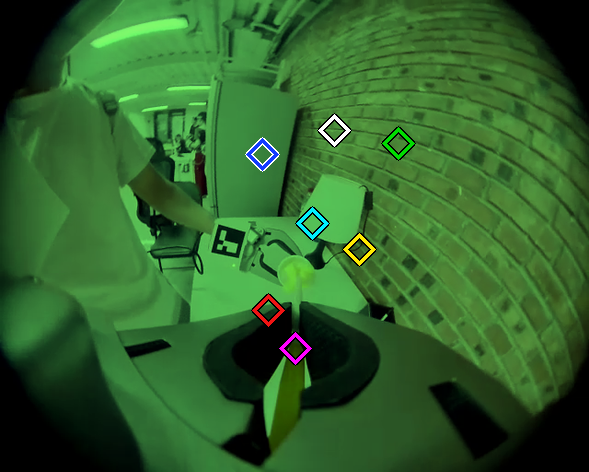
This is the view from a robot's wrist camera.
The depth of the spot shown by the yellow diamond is 21.5 in.
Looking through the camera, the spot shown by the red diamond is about 3.6 in away.
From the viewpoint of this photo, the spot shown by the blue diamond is 33.7 in away.
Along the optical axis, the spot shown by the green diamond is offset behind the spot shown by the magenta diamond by 9.8 in.
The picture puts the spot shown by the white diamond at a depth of 23.2 in.
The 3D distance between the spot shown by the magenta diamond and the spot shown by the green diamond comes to 22.4 in.
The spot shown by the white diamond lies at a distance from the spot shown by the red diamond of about 30.9 in.
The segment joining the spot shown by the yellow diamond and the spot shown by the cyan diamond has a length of 10.2 in.
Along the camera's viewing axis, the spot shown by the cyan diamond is 16.9 in out.
